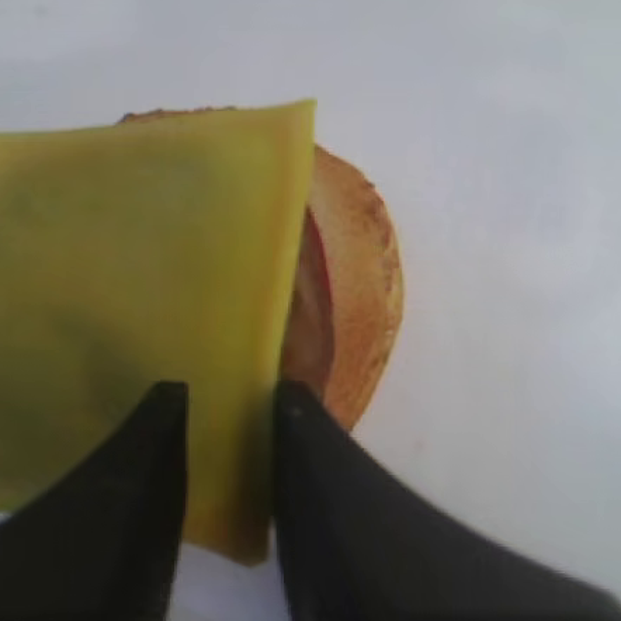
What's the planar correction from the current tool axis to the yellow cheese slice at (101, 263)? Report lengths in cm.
left 2.5 cm / up 2.5 cm
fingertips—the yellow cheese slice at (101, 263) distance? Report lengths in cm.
about 4.1 cm
